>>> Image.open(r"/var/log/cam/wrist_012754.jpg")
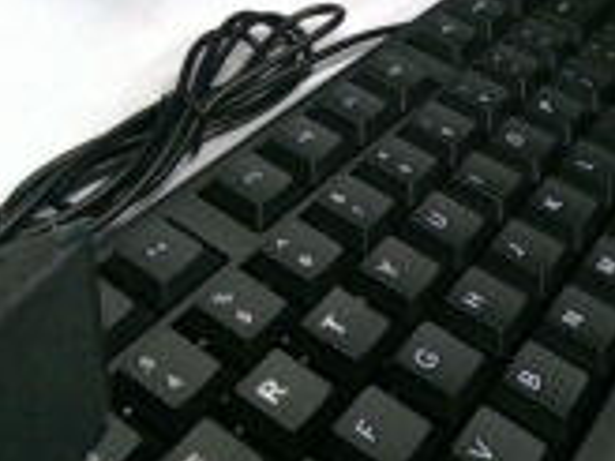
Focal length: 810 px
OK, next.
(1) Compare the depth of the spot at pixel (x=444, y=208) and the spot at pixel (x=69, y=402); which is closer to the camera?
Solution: The spot at pixel (x=69, y=402).
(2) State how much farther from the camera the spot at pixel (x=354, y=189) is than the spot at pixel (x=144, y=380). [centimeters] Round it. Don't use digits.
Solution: Three centimetres.
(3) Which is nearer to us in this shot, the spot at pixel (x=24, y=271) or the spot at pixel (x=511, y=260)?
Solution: The spot at pixel (x=24, y=271).
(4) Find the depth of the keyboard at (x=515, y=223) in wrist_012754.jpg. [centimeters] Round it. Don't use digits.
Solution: Eighteen centimetres.
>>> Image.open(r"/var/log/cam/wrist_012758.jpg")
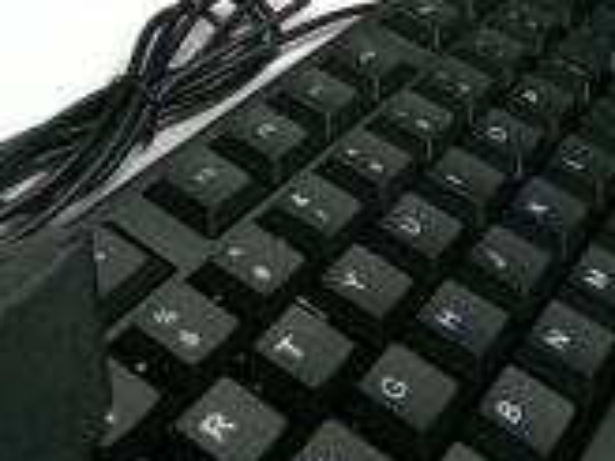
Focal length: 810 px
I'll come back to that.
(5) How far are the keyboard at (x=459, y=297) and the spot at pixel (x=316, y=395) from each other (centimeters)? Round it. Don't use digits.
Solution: Three centimetres.
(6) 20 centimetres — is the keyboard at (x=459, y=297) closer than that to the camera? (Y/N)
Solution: Y.
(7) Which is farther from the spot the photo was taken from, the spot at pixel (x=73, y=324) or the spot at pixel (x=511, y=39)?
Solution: The spot at pixel (x=511, y=39).
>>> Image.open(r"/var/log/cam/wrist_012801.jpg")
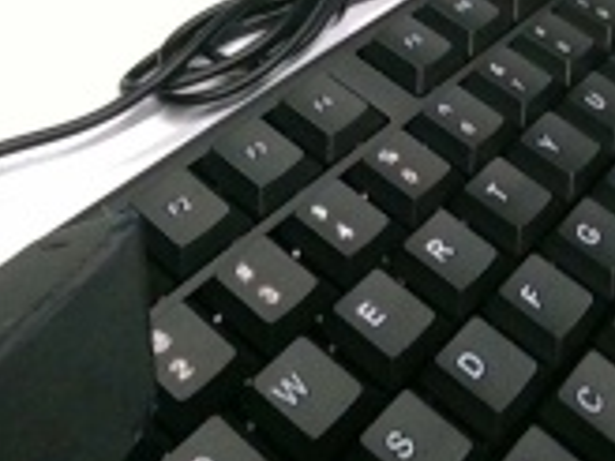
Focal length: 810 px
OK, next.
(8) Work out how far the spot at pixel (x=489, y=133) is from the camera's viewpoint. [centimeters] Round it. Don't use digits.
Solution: Sixteen centimetres.
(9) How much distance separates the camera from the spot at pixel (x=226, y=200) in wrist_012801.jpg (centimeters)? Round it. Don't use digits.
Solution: Sixteen centimetres.
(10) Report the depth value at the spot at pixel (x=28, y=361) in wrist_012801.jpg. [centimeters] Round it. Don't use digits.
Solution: Seven centimetres.
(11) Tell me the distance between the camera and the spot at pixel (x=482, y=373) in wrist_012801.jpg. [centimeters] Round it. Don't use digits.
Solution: Thirteen centimetres.
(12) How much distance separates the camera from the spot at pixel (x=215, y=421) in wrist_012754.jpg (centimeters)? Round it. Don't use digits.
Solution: Fifteen centimetres.
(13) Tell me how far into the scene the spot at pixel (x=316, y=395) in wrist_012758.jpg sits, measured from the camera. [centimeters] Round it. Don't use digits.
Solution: Fourteen centimetres.
